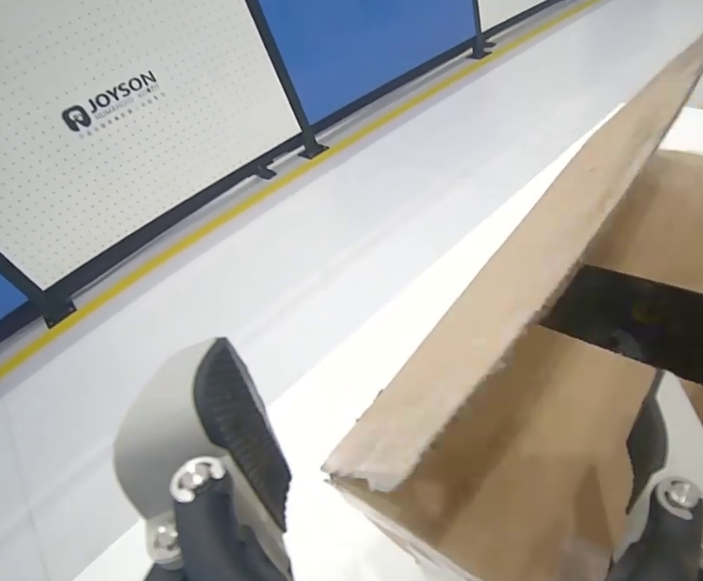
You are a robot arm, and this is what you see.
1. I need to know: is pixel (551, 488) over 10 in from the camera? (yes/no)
no
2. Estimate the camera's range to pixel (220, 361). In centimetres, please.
10.2 cm
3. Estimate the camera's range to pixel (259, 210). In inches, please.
88.6 in
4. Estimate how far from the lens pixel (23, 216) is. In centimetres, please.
195.7 cm
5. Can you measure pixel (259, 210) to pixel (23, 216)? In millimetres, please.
921 mm
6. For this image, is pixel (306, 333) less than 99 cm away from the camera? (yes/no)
no
